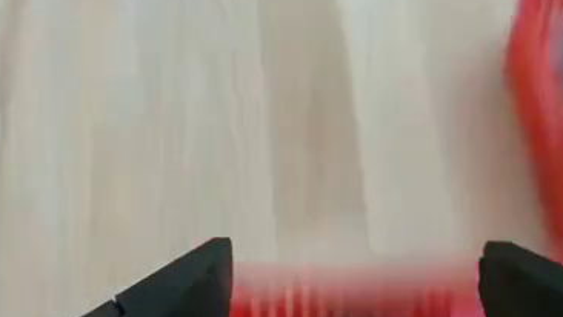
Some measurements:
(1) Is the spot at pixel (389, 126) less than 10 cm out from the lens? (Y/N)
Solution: N
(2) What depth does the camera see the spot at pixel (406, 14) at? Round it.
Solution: 29 cm
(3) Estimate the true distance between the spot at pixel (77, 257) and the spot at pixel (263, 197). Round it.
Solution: 9 cm
